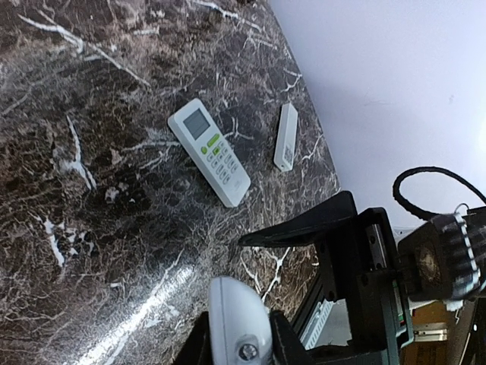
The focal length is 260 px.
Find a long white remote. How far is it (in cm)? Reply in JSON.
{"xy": [193, 125], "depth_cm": 29.5}
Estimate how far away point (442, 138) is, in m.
0.566
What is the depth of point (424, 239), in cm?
10.1
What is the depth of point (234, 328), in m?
0.064
